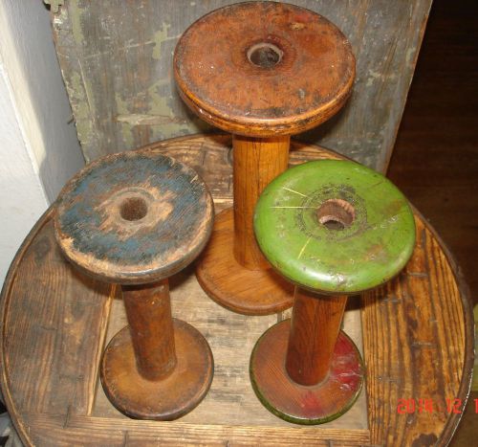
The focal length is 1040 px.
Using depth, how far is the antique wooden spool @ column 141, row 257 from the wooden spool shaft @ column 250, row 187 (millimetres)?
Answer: 176
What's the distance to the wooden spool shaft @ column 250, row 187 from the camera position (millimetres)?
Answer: 852
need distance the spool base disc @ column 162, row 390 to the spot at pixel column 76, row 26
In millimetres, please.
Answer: 326
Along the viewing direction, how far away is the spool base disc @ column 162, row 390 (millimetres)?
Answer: 840
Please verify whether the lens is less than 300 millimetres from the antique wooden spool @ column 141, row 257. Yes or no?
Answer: no
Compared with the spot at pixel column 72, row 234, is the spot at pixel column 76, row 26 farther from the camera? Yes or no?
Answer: yes
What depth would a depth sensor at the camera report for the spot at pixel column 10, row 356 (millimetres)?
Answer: 834
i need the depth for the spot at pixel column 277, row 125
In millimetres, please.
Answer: 742
